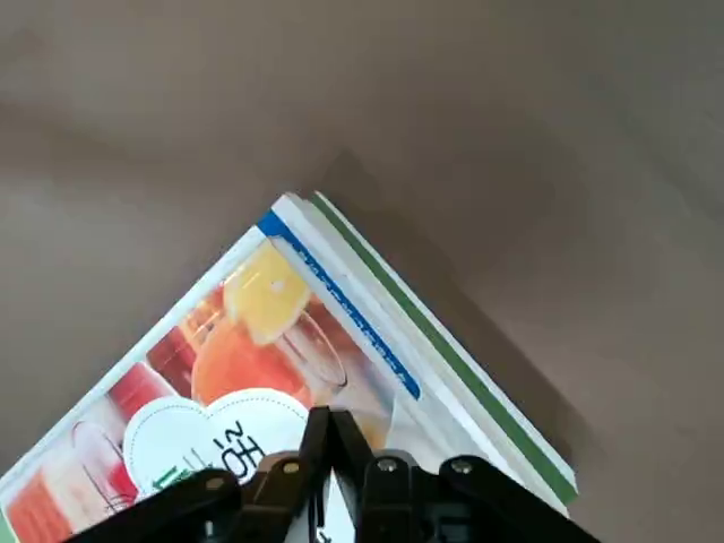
<question>The stacked books at column 260, row 373 is how far from the camera?</question>
<answer>about 166 mm</answer>
<question>Of the spot at pixel column 46, row 256 and the spot at pixel column 316, row 339, which sits deeper in the scene?</question>
<answer>the spot at pixel column 46, row 256</answer>
<question>In terms of depth, which comes first from the camera: the spot at pixel column 257, row 83 or the spot at pixel column 341, row 393?</question>
<answer>the spot at pixel column 341, row 393</answer>
<question>From where this photo was taken, how far away is the spot at pixel column 655, row 151?</question>
<answer>about 178 mm</answer>
<question>Quick one: depth of the spot at pixel column 265, row 232?</question>
<answer>about 165 mm</answer>
<question>Need depth of the spot at pixel column 194, row 515 from the camera.</question>
<answer>about 93 mm</answer>
<question>Next, the distance between the spot at pixel column 46, row 256 and the stacked books at column 260, row 373.</question>
<answer>about 181 mm</answer>
<question>How far are the spot at pixel column 316, row 339 and the spot at pixel column 265, row 232 from each other?</question>
<answer>about 44 mm</answer>
